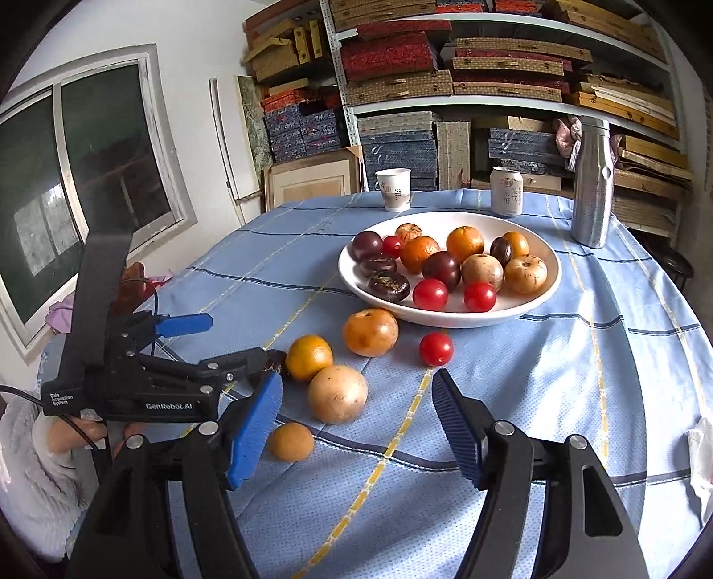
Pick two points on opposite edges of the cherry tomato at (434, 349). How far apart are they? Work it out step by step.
Actual size ≈ 2.7 cm
Endpoints: (419, 349), (453, 349)
Apparent size = 453 - 419 = 34 px
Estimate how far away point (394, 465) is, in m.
0.15
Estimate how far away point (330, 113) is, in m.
1.29
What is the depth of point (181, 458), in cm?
6.2
